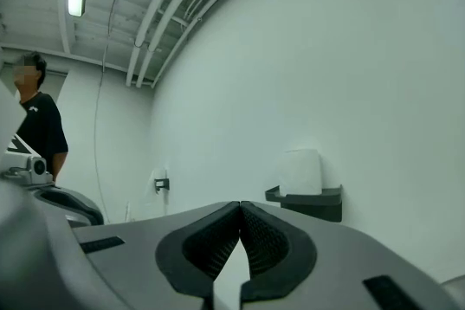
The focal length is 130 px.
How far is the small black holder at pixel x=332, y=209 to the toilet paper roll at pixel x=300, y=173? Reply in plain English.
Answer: The distance from the small black holder at pixel x=332, y=209 to the toilet paper roll at pixel x=300, y=173 is 0.143 metres.
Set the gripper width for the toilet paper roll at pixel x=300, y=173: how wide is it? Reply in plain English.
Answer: The width across the toilet paper roll at pixel x=300, y=173 works out to 0.093 metres.
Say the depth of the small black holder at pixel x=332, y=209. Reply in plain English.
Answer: The small black holder at pixel x=332, y=209 sits 0.265 metres from the camera.
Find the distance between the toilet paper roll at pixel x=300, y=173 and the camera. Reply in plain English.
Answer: The camera depth at the toilet paper roll at pixel x=300, y=173 is 0.263 metres.
